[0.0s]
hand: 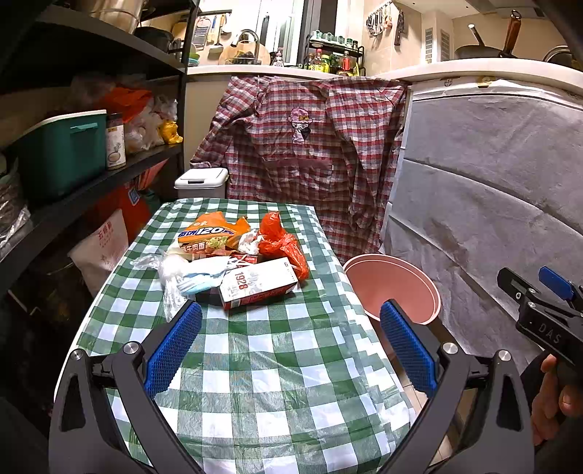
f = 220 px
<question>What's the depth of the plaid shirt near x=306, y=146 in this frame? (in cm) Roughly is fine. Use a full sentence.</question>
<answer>The plaid shirt near x=306, y=146 appears at a camera distance of 85 cm.</answer>
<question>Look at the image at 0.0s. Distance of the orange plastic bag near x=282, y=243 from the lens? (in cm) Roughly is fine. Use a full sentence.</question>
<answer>By my estimate, the orange plastic bag near x=282, y=243 is 42 cm from the camera.</answer>
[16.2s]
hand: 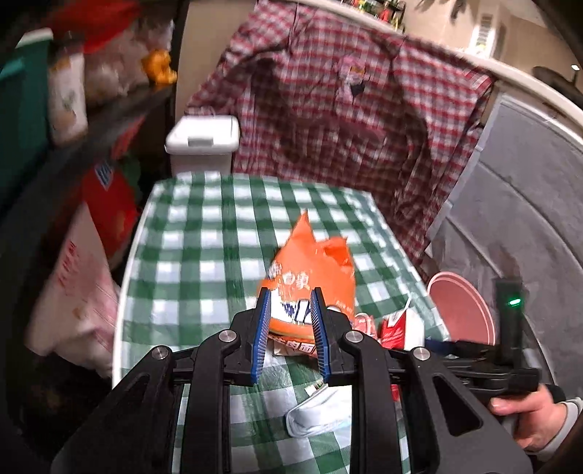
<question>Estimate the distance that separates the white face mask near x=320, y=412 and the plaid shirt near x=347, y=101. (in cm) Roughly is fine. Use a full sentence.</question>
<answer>The straight-line distance between the white face mask near x=320, y=412 and the plaid shirt near x=347, y=101 is 72 cm.</answer>
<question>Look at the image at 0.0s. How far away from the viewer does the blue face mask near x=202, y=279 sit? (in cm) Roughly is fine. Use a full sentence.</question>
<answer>Along the camera's viewing axis, the blue face mask near x=202, y=279 is 30 cm out.</answer>
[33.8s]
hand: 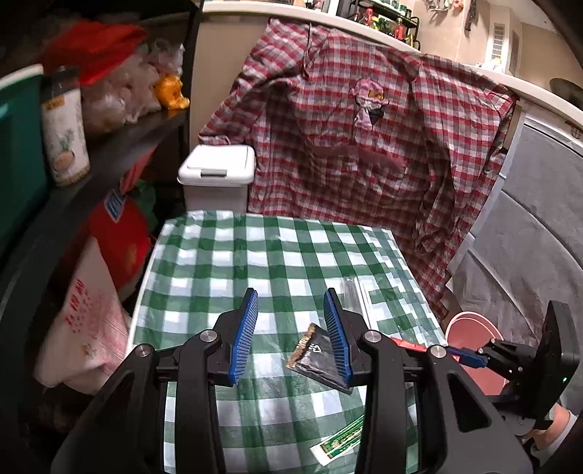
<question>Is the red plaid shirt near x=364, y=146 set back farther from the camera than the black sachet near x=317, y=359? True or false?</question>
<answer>True</answer>
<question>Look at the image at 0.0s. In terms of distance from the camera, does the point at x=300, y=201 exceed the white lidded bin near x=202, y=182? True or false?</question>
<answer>True</answer>
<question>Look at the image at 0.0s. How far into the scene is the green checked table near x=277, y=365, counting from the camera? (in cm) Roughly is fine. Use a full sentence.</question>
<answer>Along the camera's viewing axis, the green checked table near x=277, y=365 is 25 cm out.</answer>
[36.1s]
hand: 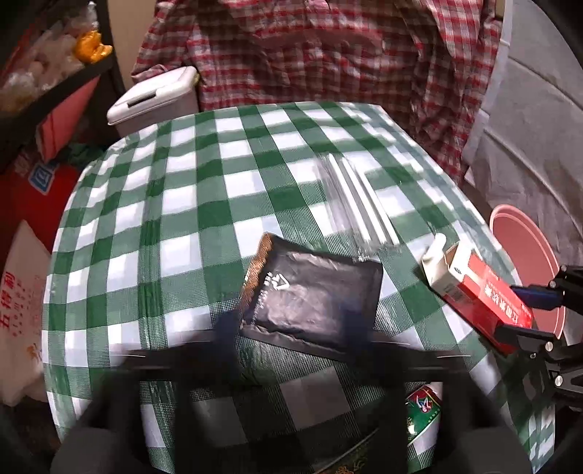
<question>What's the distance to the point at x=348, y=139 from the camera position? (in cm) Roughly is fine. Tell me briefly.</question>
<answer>The depth of the point at x=348, y=139 is 24 cm.</answer>
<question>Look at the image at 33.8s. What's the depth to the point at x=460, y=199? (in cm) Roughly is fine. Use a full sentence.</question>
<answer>The point at x=460, y=199 appears at a camera distance of 45 cm.</answer>
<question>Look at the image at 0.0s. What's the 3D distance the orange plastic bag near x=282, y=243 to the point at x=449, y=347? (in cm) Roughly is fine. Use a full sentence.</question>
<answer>Between the orange plastic bag near x=282, y=243 and the point at x=449, y=347, the distance is 36 cm.</answer>
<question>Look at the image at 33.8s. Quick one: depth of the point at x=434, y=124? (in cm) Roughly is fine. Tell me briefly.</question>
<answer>The point at x=434, y=124 is at a depth of 43 cm.</answer>
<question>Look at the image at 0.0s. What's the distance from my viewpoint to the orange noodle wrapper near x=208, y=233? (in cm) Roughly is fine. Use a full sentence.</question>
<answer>The camera is separated from the orange noodle wrapper near x=208, y=233 by 36 cm.</answer>
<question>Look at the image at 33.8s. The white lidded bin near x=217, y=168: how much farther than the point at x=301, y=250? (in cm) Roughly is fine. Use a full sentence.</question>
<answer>Taking the point at x=301, y=250 as the reference, the white lidded bin near x=217, y=168 is farther away by 12 cm.</answer>
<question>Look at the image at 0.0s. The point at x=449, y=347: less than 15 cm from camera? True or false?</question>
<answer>True</answer>
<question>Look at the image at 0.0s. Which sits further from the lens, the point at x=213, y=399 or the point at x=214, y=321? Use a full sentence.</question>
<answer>For the point at x=214, y=321 versus the point at x=213, y=399, the deeper object is the point at x=214, y=321.</answer>
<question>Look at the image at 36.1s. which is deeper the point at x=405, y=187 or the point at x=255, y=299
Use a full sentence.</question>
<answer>Between the point at x=405, y=187 and the point at x=255, y=299, the object deeper in the scene is the point at x=405, y=187.</answer>
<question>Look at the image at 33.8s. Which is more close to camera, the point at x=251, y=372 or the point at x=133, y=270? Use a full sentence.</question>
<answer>In the depth comparison of the point at x=251, y=372 and the point at x=133, y=270, the closer one is the point at x=251, y=372.</answer>
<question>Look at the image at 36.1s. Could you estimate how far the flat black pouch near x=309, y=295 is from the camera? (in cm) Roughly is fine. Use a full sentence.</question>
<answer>Measured from the camera, the flat black pouch near x=309, y=295 is 13 cm away.</answer>
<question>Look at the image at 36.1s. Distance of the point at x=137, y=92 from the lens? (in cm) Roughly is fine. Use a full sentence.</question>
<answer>By my estimate, the point at x=137, y=92 is 31 cm from the camera.</answer>
